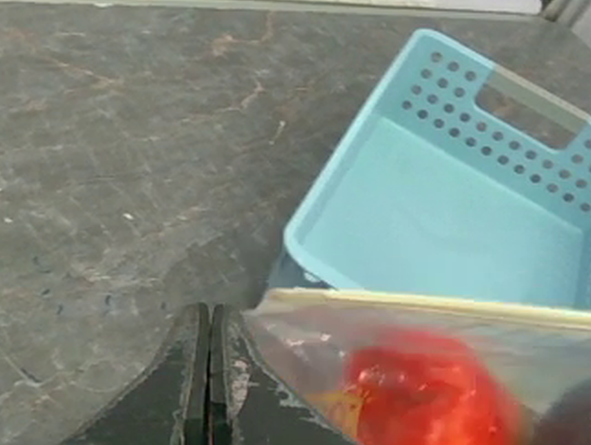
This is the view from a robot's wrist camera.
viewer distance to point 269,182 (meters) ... 0.505
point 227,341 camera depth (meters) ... 0.122
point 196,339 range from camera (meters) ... 0.123
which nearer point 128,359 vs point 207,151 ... point 128,359
